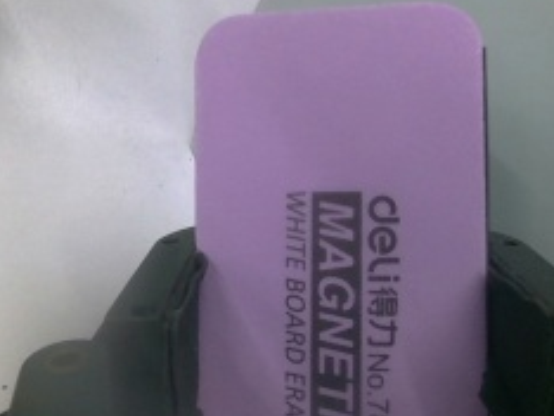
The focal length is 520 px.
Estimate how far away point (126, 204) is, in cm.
19.9
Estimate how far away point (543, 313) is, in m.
0.069
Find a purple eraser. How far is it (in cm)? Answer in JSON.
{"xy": [339, 133], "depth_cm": 8.4}
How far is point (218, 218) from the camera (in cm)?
8.7
